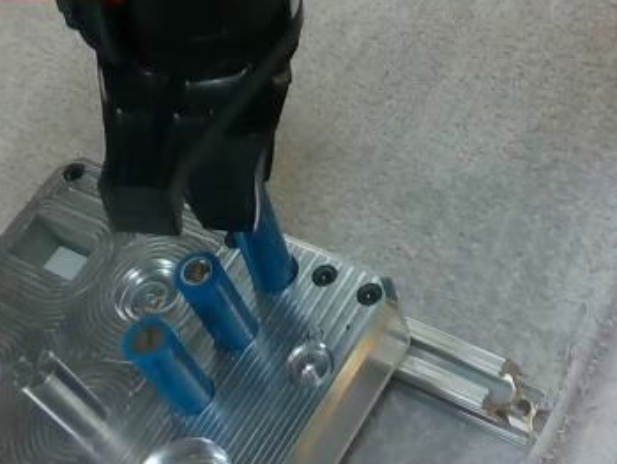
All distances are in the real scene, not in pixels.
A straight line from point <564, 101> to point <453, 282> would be 11 centimetres long.
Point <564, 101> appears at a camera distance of 53 centimetres.
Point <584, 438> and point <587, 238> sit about 10 centimetres from each other.
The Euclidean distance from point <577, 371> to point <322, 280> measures 11 centimetres.
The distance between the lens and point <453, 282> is 49 centimetres.
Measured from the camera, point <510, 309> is 47 centimetres away.
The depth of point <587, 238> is 48 centimetres.
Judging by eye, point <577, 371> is 45 centimetres from the camera.
